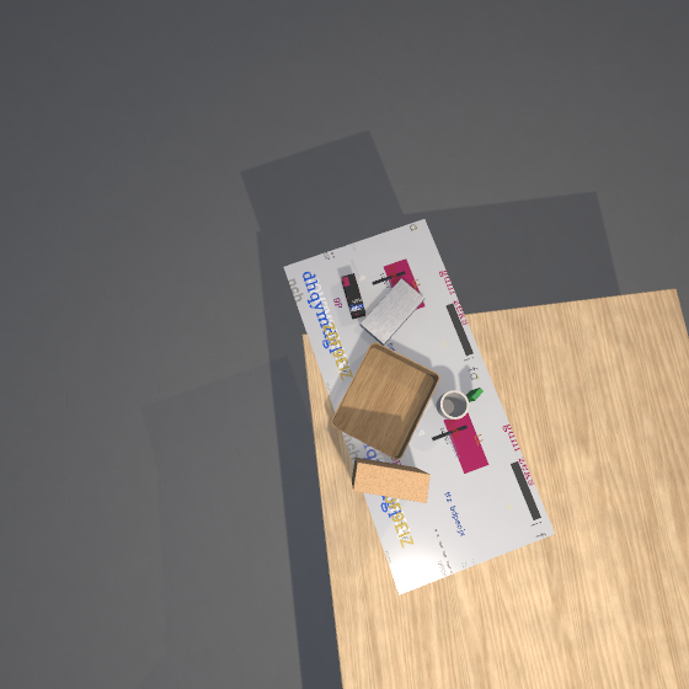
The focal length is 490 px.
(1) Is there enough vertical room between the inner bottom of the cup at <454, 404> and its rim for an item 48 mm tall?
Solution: Yes.
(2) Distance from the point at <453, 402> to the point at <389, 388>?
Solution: About 132 mm.
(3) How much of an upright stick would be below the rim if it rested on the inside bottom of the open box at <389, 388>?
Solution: About 50 mm.
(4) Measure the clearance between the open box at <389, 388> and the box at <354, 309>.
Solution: About 68 mm.
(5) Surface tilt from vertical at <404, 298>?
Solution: About 90°.
